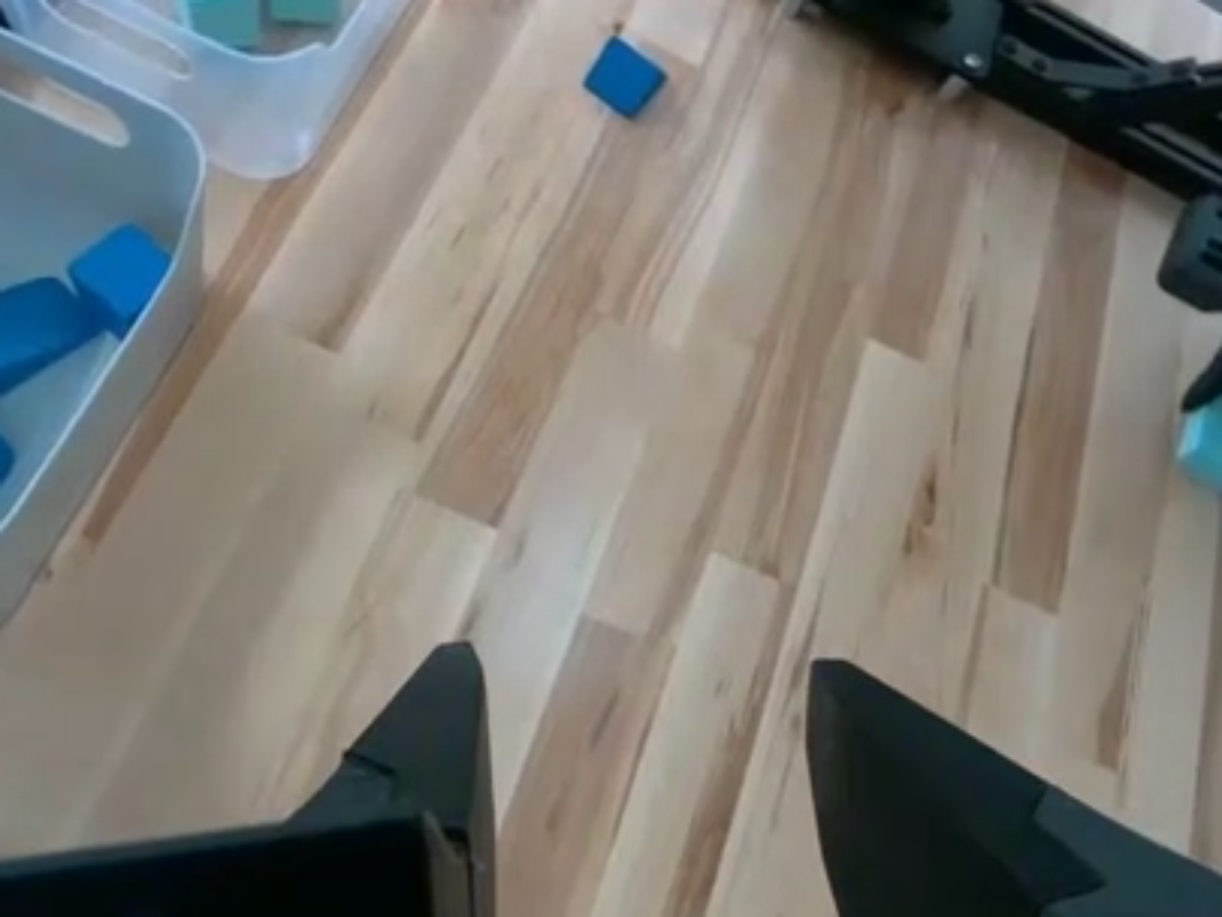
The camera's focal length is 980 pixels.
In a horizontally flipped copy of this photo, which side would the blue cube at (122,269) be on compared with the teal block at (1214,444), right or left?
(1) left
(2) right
(2) right
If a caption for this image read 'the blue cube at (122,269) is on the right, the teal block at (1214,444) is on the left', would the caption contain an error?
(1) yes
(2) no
(1) yes
